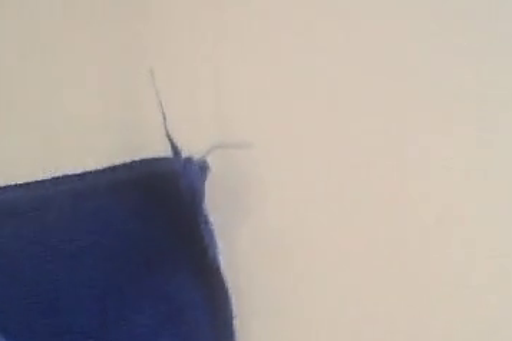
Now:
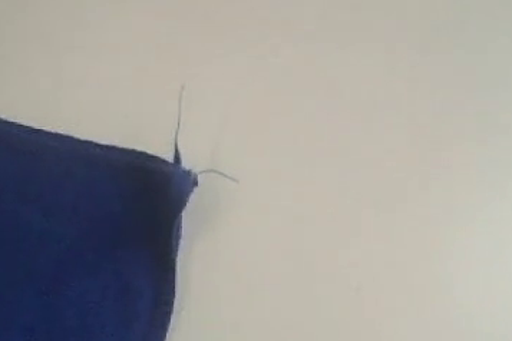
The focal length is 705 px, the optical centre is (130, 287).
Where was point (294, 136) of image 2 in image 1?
[297, 76]
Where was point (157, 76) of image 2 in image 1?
[131, 78]
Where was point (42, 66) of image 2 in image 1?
[17, 119]
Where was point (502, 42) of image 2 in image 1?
out of view
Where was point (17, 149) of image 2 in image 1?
[19, 210]
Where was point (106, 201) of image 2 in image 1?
[124, 226]
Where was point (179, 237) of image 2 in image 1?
[213, 232]
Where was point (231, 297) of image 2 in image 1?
[291, 274]
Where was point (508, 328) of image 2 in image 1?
out of view
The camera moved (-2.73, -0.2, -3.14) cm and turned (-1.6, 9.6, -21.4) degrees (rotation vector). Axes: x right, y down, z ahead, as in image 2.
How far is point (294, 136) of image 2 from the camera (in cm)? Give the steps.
Match in image 1: (297, 76)
Lens distortion: small
Without the rotation = (297, 76) rotated by (1.6, -9.6, 21.4) degrees = (246, 115)
Shift in x = 246 − 294 = -48 px
Pixels from centre = 246 − 130 = 116 px
Depth = (focal length × move right − pixels from centre × move ahead) ÷ shift = (705 × (-2.73) − 116 × (-3.14)) ÷ (-48) = (-1924.65 − (-364.24)) ÷ (-48) = -1560.41 ÷ (-48) = 32.5 cm
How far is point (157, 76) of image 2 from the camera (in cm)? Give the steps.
Match in image 1: (131, 78)
Lens distortion: small
Without the rotation = (131, 78) rotated by (1.6, -9.6, 21.4) degrees = (96, 49)
Shift in x = 96 − 157 = -61 px
Pixels from centre = 96 − 130 = -34 px
Depth = (focal length × move right − pixels from centre × move ahead) ÷ shift = (705 × (-2.73) − (-34) × (-3.14)) ÷ (-61) = (-1924.65 − 106.76) ÷ (-61) = -2031.41 ÷ (-61) = 33.3 cm
